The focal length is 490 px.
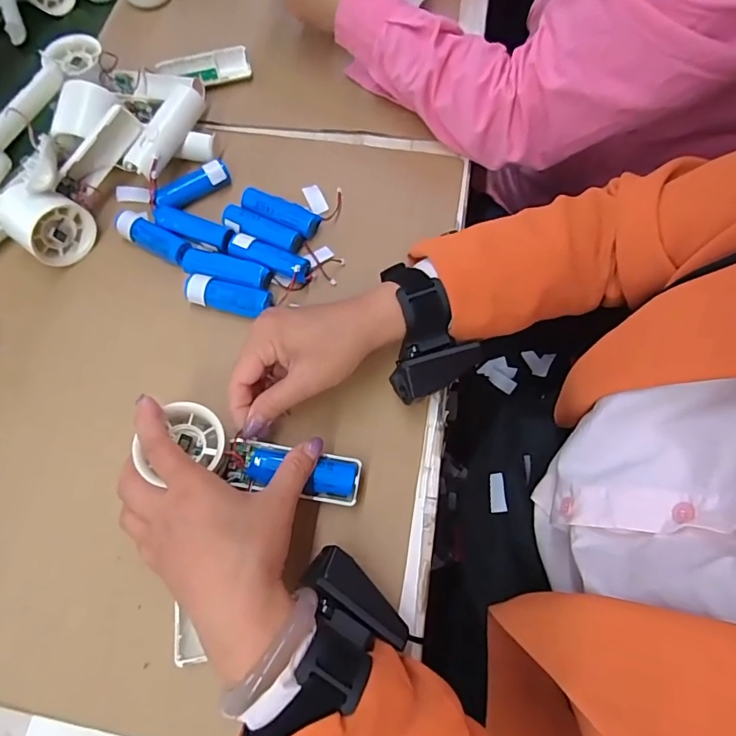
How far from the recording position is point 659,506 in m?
0.28

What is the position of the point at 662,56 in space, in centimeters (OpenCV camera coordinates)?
(20.7, -21.8, 34.2)

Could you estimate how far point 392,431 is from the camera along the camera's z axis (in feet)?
1.25

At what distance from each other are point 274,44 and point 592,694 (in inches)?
30.03

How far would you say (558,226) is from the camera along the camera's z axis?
36.7cm

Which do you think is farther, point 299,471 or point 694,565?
point 299,471

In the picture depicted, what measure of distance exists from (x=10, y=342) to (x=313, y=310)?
0.28 meters

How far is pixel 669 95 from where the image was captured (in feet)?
1.19

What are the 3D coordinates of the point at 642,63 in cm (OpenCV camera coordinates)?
(19.7, -21.9, 35.2)

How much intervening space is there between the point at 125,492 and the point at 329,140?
1.227ft

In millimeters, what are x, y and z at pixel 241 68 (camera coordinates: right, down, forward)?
(-136, -322, 524)

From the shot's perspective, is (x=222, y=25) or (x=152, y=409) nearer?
(x=152, y=409)

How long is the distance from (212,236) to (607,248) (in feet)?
1.06

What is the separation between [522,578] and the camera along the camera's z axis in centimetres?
39.8

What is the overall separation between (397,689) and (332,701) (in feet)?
0.13

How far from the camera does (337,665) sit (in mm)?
250

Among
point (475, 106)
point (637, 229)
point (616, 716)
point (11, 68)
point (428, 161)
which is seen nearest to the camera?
point (616, 716)

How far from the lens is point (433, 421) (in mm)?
381

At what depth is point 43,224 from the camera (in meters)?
0.41

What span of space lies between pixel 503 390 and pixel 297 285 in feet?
0.86

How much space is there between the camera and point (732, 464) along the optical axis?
24.3cm

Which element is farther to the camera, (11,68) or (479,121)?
(11,68)

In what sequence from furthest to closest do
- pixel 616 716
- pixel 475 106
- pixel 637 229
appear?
1. pixel 475 106
2. pixel 637 229
3. pixel 616 716
